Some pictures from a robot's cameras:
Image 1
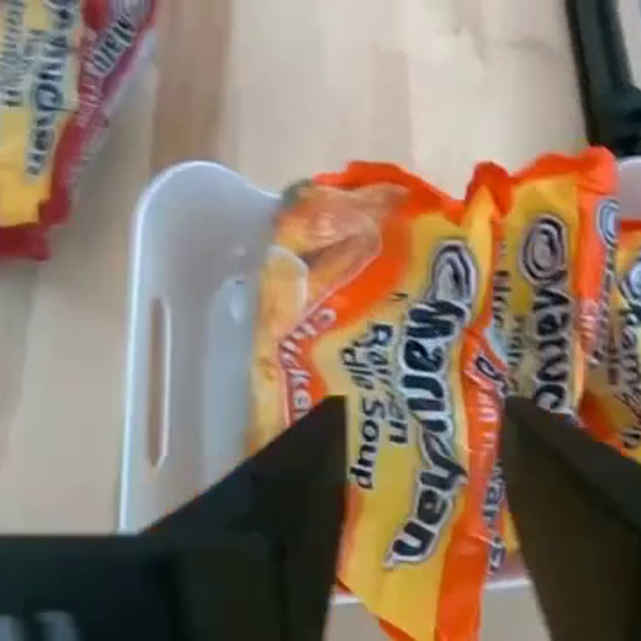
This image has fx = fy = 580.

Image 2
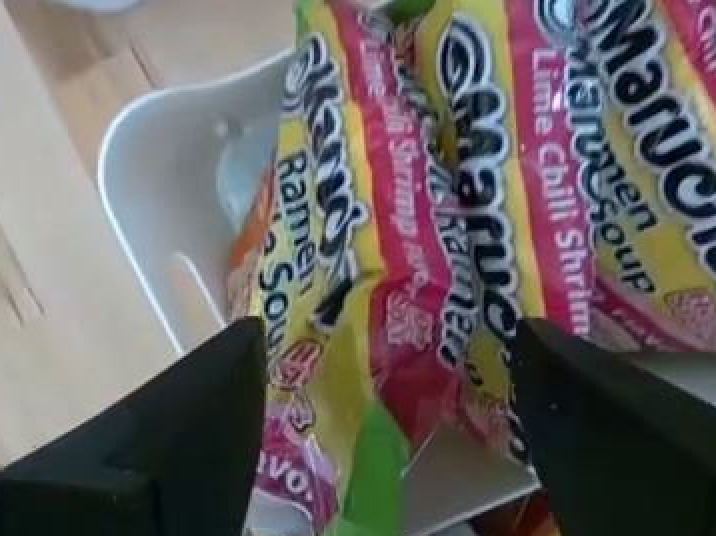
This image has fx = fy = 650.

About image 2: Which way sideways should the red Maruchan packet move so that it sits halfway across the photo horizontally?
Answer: left
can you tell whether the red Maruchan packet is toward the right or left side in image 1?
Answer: left
